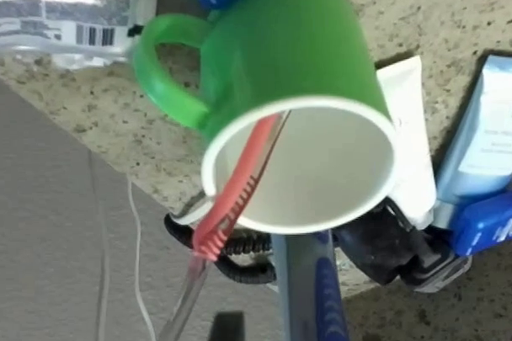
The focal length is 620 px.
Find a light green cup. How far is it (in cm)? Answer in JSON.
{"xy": [282, 45], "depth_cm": 21.6}
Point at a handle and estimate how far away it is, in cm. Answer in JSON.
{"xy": [173, 28], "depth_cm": 23.0}
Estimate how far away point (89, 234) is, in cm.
73.9
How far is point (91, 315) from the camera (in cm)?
67.2
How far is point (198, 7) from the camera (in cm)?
26.4
